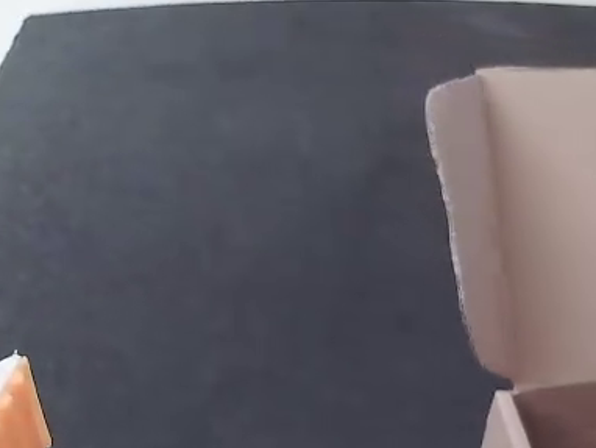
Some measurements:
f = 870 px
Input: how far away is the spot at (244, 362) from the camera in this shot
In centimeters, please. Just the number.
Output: 44.1
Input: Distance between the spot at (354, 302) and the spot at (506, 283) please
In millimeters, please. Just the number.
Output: 170
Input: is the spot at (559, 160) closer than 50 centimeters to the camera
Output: yes
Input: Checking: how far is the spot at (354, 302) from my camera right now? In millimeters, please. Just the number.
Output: 477
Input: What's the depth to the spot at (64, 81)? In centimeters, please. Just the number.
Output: 68.2
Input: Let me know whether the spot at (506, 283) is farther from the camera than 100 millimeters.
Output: yes
